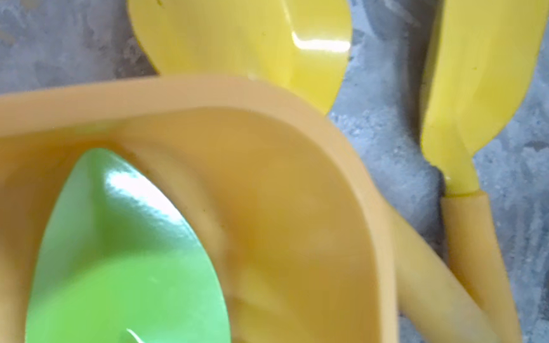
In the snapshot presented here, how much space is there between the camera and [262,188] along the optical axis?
0.394ft

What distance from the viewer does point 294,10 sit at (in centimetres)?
14.8

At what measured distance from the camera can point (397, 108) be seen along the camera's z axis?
0.212 metres

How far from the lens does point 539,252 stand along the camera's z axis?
0.971 ft

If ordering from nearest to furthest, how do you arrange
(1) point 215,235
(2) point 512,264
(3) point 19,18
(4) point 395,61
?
1. (3) point 19,18
2. (1) point 215,235
3. (4) point 395,61
4. (2) point 512,264

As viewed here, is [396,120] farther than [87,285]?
Yes

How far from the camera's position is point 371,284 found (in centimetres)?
11.0

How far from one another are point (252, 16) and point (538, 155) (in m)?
0.204

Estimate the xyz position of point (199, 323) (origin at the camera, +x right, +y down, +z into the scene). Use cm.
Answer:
(-2.4, 4.6, 13.4)

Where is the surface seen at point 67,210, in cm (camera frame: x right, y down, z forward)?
(-5.4, 0.9, 10.3)

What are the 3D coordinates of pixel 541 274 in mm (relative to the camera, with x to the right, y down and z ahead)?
(143, 58, 301)

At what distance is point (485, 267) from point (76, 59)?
19.5 centimetres

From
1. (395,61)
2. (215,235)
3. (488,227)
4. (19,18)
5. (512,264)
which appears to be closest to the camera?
(19,18)

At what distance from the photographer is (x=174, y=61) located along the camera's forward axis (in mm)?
122

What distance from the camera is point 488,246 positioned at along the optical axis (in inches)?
8.96

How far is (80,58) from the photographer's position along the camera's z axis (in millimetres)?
120

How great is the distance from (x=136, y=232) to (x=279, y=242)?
41 millimetres

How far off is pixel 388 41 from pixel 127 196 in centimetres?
13.5

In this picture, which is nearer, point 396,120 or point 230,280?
point 230,280

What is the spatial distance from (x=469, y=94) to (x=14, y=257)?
0.635ft

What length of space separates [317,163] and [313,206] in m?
0.015

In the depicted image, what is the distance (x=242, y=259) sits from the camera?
0.143m

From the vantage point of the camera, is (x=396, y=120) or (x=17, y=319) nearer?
(x=17, y=319)
